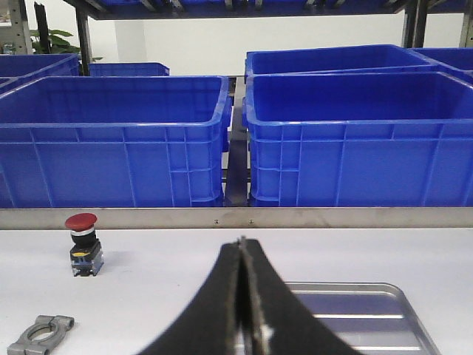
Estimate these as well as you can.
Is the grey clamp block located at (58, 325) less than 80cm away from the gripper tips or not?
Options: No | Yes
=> Yes
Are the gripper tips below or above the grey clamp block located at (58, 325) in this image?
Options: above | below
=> above
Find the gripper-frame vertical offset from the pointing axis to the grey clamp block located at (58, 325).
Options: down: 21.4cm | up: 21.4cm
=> down: 21.4cm
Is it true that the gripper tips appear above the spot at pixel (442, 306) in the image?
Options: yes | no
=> yes
